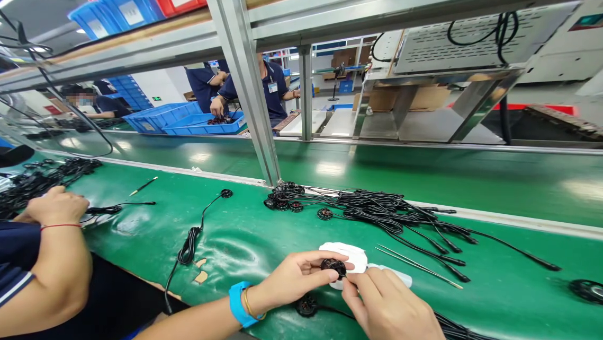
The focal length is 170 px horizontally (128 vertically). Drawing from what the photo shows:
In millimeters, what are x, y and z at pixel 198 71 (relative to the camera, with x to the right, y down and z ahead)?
(-896, -1127, 1385)

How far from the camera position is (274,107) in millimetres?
1348

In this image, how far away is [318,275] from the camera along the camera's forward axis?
23.8cm

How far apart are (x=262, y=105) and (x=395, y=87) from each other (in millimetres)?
1134

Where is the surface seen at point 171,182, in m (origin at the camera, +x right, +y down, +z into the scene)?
(-0.532, 0.069, 0.608)

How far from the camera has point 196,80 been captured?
145.2 centimetres

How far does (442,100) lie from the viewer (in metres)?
1.193

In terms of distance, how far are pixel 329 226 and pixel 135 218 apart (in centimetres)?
59.6

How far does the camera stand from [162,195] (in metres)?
0.537

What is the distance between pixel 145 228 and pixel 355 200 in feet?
1.985

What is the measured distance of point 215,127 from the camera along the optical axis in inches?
40.46

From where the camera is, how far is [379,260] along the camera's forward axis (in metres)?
0.348

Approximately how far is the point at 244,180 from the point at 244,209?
0.584ft

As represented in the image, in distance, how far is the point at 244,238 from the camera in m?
0.387

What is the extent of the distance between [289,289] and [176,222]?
0.399m

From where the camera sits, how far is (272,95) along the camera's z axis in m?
1.262

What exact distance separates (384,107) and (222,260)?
137.2 cm

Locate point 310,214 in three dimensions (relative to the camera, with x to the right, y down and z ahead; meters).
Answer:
(0.023, 0.159, 0.452)
